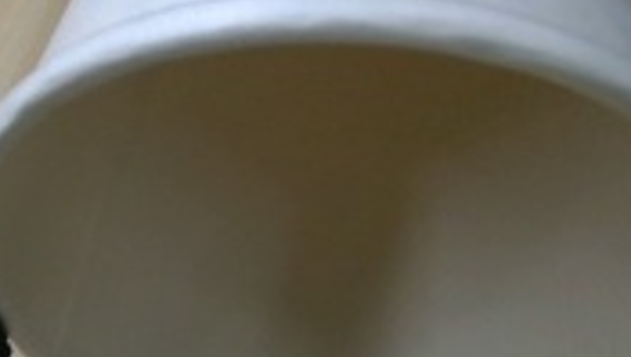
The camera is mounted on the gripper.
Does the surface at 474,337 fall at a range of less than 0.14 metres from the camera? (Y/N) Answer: Y.
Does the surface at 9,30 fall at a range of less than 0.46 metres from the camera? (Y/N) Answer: Y.
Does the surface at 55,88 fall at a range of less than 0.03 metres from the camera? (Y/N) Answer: N.
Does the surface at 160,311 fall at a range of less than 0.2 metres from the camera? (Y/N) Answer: Y.
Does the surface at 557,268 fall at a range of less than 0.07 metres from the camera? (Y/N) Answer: N.
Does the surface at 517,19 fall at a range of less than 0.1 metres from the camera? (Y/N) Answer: Y.
